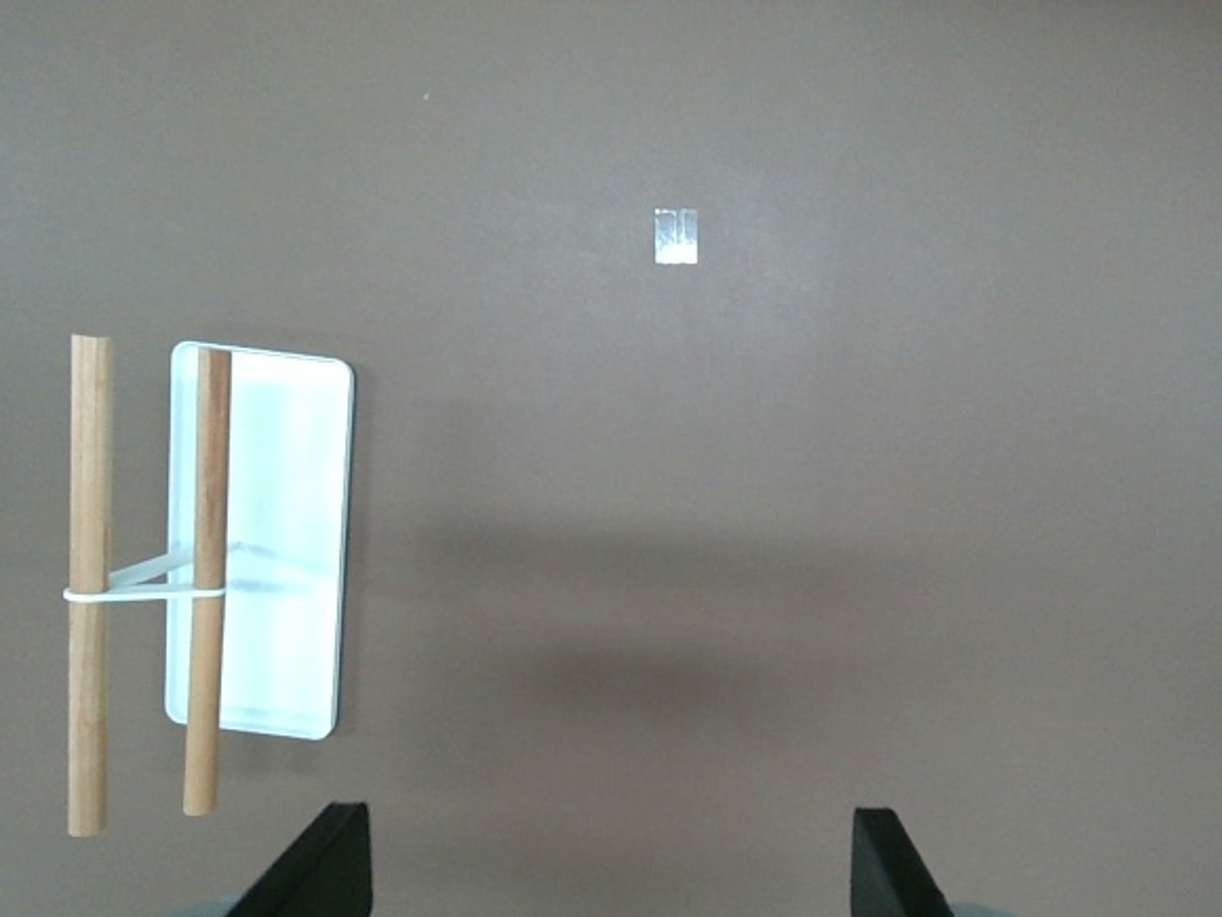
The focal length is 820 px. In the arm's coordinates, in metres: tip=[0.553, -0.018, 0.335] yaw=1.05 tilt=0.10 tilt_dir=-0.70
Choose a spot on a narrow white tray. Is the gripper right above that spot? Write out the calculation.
Narrow white tray: pixel (291, 399)
Spot straight below the gripper: (659, 509)
Offset right in the image ≈ -0.220 m
Offset up in the image ≈ 0.073 m
Image right, in the arm's axes = (cos(yaw), sin(yaw)) = (cos(1.05), sin(1.05)) = (0.498, 0.867)
Image up, in the arm's axes = (-sin(yaw), cos(yaw)) = (-0.867, 0.498)
Move = offset right × image right + offset up × image up = -0.220 × (0.498, 0.867) + 0.073 × (-0.867, 0.498) = (-0.173, -0.154) m
Goal = tip + move = (0.553, -0.018) + (-0.173, -0.154) = (0.380, -0.172) m
Distance to move = √((-0.173)² + (-0.154)²) = 0.232 m
Lined up (within 0.02 m)? 0.232 ≥ 0.02, so no
